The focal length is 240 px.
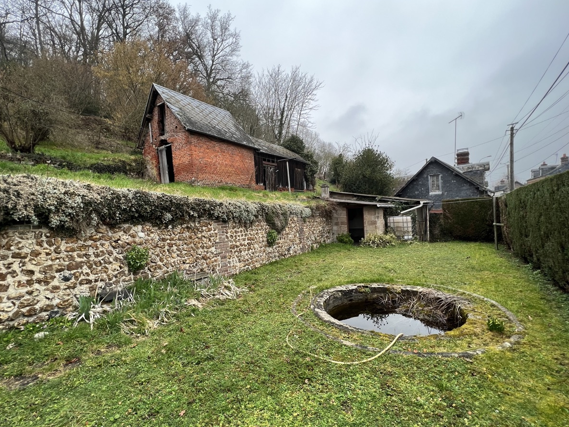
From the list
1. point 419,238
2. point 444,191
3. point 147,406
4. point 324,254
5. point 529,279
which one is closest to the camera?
point 147,406

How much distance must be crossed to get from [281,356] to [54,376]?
2.59m

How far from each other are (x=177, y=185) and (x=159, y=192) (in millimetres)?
4280

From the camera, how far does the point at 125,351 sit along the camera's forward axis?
3.15 metres

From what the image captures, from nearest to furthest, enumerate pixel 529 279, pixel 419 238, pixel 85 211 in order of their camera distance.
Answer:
1. pixel 85 211
2. pixel 529 279
3. pixel 419 238

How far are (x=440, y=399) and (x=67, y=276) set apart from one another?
527 cm

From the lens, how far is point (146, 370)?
109 inches

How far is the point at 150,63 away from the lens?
16.6m

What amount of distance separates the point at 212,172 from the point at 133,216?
7.68m

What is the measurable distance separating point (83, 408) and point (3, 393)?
96 cm

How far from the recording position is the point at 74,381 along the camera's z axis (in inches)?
100

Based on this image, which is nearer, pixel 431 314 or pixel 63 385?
pixel 63 385

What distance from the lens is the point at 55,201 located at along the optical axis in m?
3.65

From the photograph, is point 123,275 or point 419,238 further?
point 419,238

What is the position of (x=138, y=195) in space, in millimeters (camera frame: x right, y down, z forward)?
(-2970, -357, 4846)

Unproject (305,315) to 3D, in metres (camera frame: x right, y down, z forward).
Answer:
(0.35, 1.79, 4.25)

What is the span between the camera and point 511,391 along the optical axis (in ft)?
7.74

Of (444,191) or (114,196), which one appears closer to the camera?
(114,196)

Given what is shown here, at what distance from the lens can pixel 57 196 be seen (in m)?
3.69

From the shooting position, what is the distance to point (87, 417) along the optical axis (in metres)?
2.10

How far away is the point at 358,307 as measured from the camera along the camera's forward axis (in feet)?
16.9

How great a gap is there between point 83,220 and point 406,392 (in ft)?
17.0

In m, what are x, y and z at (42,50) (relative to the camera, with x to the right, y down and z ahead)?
(-14.87, -9.99, 14.76)
